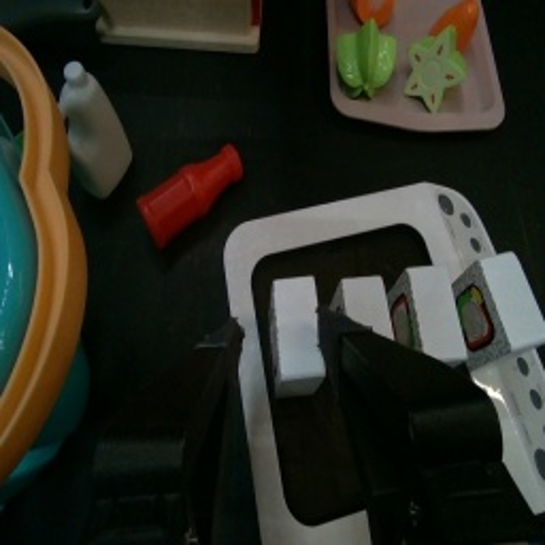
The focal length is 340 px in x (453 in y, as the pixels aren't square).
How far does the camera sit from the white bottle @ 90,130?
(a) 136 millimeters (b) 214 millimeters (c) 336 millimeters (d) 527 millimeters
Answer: (b) 214 millimeters
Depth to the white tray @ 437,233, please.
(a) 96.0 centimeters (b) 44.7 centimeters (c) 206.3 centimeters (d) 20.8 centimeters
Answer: (d) 20.8 centimeters
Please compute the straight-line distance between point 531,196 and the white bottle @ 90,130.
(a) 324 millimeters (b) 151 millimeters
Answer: (a) 324 millimeters
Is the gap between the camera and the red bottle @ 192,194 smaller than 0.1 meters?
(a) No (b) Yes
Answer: (a) No
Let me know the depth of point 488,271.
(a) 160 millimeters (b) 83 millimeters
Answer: (a) 160 millimeters
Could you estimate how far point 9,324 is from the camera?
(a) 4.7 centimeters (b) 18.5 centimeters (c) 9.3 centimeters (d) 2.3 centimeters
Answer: (c) 9.3 centimeters
